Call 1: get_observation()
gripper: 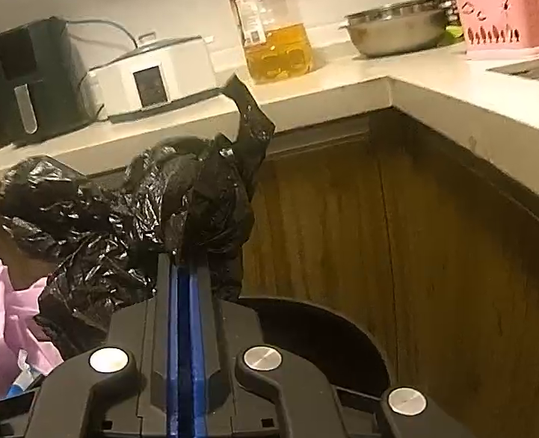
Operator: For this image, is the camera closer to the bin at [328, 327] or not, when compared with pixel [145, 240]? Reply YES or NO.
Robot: NO
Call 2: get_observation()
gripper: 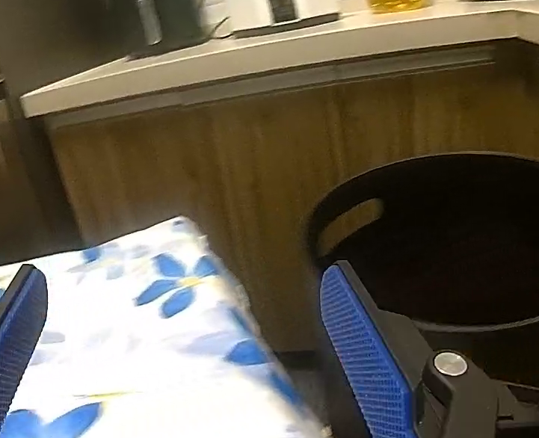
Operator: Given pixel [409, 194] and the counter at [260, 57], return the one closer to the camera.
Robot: pixel [409, 194]
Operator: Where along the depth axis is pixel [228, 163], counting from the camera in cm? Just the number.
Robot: 87.3
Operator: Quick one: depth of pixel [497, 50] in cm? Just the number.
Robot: 70.5
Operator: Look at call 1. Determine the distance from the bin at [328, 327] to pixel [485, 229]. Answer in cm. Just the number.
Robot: 27.1
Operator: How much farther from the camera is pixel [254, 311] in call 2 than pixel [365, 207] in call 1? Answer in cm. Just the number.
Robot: 26.3
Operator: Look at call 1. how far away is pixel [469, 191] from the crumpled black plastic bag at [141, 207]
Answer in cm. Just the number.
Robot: 45.4
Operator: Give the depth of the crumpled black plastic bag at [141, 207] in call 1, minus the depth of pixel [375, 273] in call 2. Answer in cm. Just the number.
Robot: -26.0
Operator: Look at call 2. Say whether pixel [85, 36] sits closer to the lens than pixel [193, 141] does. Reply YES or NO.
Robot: NO
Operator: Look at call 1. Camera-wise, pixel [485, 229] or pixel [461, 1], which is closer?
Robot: pixel [485, 229]
